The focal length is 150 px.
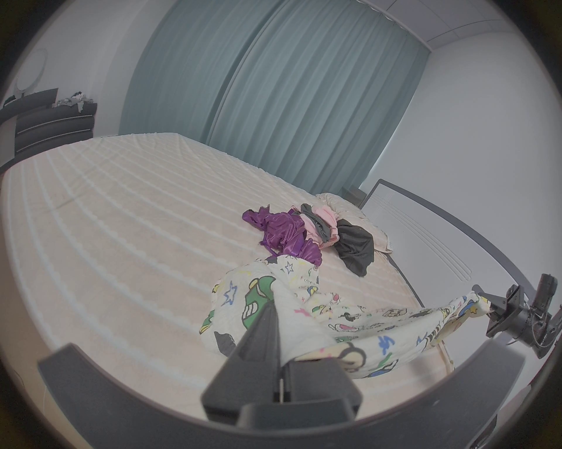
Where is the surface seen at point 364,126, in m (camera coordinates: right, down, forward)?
(0.885, -1.028, 1.288)

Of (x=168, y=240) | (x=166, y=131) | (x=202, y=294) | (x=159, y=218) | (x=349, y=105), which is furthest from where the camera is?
(x=166, y=131)

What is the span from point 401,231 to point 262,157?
1.362 m

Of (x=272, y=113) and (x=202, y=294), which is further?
(x=272, y=113)

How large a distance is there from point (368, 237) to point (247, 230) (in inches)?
16.61

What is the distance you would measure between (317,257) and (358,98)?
65.75 inches

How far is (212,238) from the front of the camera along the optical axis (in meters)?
0.361

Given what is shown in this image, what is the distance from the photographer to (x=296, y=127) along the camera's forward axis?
4.258 ft

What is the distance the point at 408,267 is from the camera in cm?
68.7

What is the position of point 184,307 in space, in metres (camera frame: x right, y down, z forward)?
(-0.154, 0.135, 0.202)

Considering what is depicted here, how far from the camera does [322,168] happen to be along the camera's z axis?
4.882 feet

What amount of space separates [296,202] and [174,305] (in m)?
0.810

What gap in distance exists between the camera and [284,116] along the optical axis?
126.8 centimetres

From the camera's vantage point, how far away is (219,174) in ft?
2.424

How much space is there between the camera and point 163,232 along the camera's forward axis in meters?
0.293

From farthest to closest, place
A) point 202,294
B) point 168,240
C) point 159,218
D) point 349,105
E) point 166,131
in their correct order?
point 166,131
point 349,105
point 159,218
point 168,240
point 202,294

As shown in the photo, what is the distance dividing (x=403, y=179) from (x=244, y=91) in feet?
5.369

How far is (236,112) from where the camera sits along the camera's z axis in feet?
4.127

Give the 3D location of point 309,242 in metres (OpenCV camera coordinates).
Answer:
(0.084, 0.051, 0.427)

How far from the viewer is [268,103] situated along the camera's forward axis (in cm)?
121.5

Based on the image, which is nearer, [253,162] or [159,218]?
[159,218]

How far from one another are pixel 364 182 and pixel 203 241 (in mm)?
1729

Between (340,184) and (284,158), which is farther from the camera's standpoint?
(340,184)
